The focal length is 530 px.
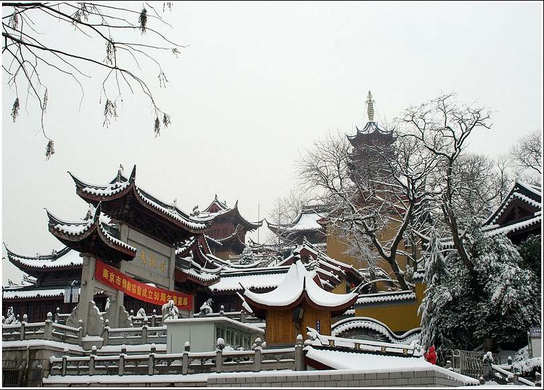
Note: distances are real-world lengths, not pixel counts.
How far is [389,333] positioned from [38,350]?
13.4 meters

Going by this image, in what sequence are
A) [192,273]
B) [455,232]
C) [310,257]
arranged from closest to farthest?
[455,232]
[192,273]
[310,257]

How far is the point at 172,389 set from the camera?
12194 mm

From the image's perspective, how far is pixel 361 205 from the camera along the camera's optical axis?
1301 inches

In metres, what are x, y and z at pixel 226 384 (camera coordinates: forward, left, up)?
(11.16, 0.97, -4.02)

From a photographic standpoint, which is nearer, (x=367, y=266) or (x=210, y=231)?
(x=367, y=266)

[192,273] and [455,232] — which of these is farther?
[192,273]

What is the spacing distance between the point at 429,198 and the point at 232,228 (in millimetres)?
27329

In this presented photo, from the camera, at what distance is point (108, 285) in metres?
17.7

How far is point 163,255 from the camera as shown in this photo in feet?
71.2

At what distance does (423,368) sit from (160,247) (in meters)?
13.6

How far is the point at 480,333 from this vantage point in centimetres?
1716

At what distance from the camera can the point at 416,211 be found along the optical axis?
25.8 meters

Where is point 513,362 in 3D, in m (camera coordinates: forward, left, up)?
(15.76, -7.22, -5.03)

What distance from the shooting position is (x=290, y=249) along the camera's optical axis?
39188mm

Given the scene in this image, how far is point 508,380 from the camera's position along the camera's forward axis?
46.2ft

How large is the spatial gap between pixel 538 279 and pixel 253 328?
949 centimetres

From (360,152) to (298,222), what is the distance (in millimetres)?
12927

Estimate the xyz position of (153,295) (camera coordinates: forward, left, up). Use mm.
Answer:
(20044, 4519, -3827)

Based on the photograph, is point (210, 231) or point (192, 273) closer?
point (192, 273)

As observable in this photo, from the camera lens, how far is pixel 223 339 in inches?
538

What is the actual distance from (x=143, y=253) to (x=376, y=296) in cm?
1126

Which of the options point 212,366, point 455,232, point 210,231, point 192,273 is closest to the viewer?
point 212,366
